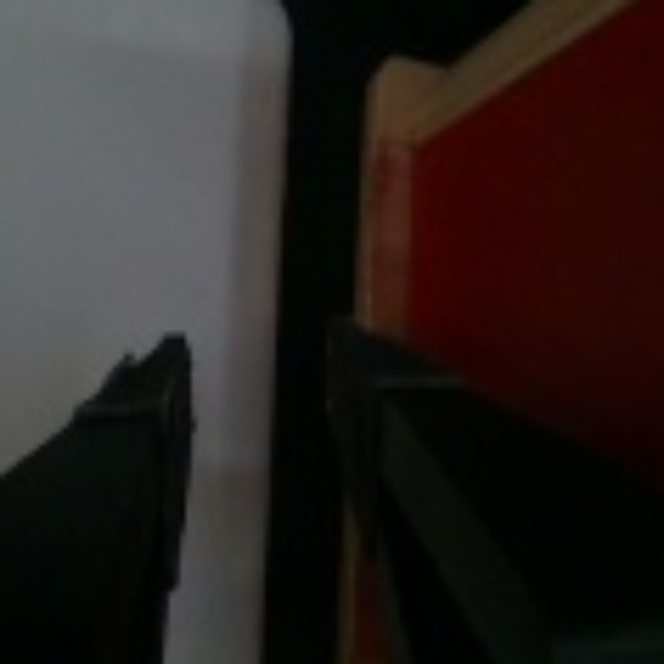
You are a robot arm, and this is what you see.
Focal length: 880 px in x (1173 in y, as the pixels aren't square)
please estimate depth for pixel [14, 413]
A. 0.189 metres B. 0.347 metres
A
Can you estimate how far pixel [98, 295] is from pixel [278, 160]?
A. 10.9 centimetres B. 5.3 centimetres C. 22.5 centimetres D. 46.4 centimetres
B
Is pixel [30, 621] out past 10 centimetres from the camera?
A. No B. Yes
A
